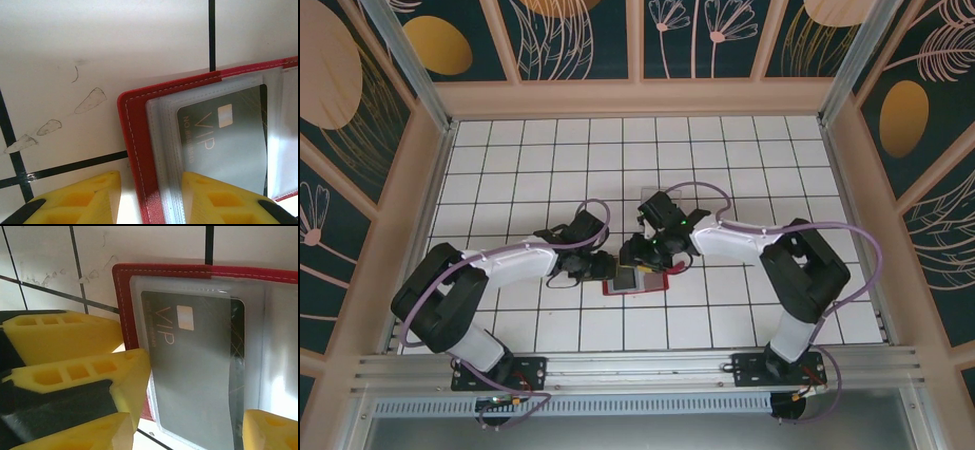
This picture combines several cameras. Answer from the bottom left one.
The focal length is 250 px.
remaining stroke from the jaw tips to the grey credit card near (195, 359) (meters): 0.03
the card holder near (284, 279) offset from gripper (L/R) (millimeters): 36 right
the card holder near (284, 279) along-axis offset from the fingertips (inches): 1
